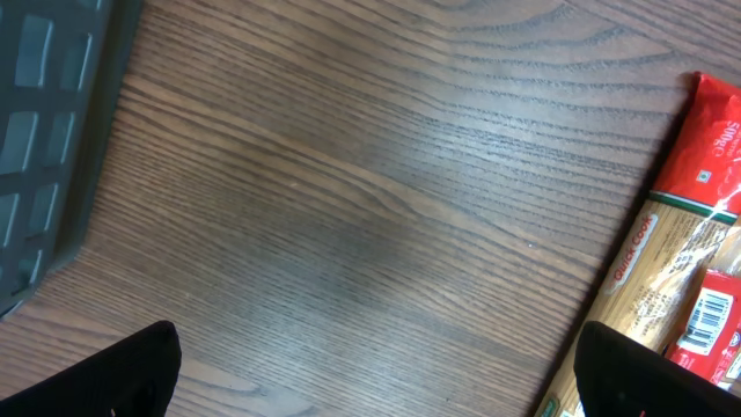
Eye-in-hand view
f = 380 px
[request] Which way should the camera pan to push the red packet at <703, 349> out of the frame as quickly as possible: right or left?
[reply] left
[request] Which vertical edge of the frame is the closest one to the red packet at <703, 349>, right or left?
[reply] right
